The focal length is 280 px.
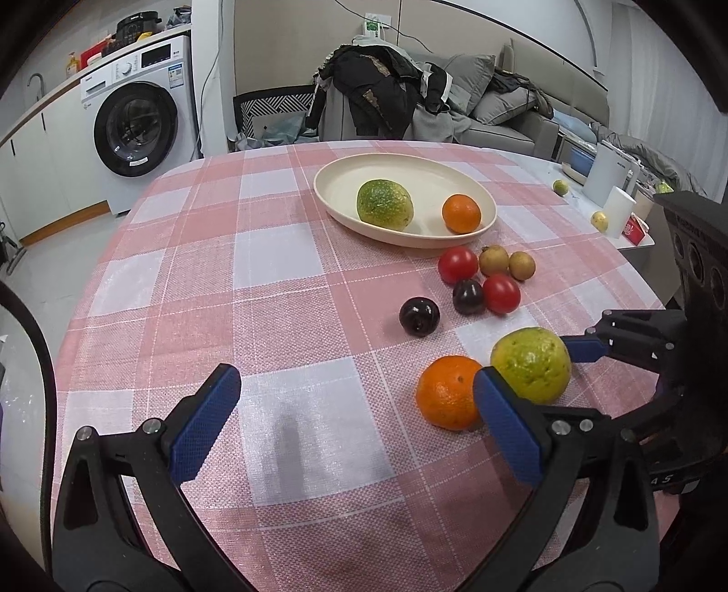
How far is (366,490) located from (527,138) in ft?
5.882

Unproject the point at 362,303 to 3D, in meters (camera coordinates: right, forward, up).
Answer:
(0.004, 0.195, -0.012)

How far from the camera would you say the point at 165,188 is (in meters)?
0.321

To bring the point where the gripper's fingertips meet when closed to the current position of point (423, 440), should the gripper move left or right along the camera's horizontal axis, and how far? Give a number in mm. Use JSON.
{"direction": "right", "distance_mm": 36}

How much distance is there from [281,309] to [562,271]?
27.3cm

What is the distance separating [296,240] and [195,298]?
0.100 m

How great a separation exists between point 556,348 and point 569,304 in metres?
0.129

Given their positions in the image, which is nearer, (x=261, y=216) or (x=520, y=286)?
(x=520, y=286)

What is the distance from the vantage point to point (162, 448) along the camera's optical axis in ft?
0.181

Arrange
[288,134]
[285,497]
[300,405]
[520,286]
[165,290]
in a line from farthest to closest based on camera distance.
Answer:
[288,134] → [520,286] → [165,290] → [300,405] → [285,497]

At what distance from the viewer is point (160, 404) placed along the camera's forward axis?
12.8 centimetres

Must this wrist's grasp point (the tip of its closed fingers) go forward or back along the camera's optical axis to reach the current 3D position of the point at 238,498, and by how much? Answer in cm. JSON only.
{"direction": "back", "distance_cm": 3.1}

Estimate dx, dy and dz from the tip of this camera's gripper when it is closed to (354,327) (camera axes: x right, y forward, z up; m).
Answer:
(-0.001, 0.049, 0.008)

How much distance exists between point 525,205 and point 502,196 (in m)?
0.036

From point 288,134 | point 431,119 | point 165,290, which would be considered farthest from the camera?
point 288,134

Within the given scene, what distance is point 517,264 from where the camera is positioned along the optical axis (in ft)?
0.688

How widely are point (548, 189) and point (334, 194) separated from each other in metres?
0.397

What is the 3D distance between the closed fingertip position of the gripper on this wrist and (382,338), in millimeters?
48

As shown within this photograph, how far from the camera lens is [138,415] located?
0.119 m

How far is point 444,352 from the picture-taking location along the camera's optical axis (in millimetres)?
168

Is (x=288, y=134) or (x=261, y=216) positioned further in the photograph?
(x=288, y=134)

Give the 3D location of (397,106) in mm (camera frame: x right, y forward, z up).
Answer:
(156, 896, 675)

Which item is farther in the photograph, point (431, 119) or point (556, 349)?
point (431, 119)

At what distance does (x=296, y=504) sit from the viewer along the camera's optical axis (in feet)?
0.334

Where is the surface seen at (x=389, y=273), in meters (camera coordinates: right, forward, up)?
(0.026, 0.217, 0.010)

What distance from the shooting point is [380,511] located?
0.102 m

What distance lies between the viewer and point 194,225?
25.4cm
